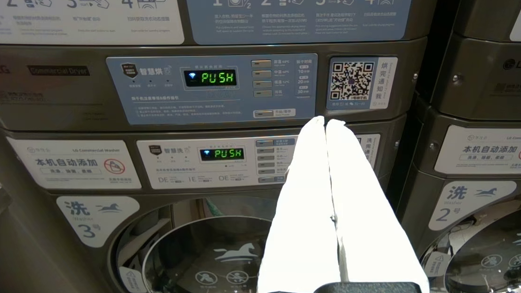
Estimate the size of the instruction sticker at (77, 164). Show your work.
Real size ≈ 19.4 cm
Edge pixels: (23, 163), (133, 166)
Apparent size = √((133 − 23)² + (166 − 163)²) = 110 px
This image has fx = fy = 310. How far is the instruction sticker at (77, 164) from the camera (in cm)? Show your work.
Depth = focal length × real size ÷ apparent size = 310 × 19.4 ÷ 110 = 54.7 cm
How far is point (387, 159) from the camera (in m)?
0.578
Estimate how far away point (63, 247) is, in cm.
69.8
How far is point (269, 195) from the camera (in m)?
0.581
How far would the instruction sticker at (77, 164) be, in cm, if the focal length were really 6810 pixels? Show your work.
Depth = focal length × real size ÷ apparent size = 6810 × 19.4 ÷ 110 = 1201.0 cm
